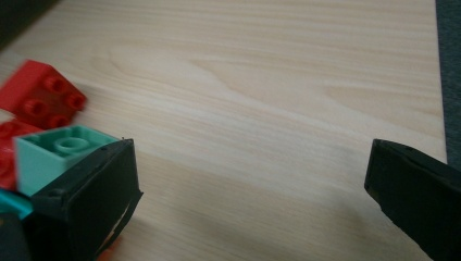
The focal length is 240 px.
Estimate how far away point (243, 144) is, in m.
0.126
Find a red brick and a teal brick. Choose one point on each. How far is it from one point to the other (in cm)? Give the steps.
Red brick: at (44, 98), depth ≈ 13.0 cm
Teal brick: at (60, 149), depth ≈ 11.2 cm
Offset in the image plane ≈ 3.5 cm
Depth offset = 13.0 - 11.2 = 1.8 cm
Distance = √(offset in the image plane² + depth offset²) = √(3.5² + 1.8²) = 3.9 cm
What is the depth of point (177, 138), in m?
0.133
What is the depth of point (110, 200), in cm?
6.8
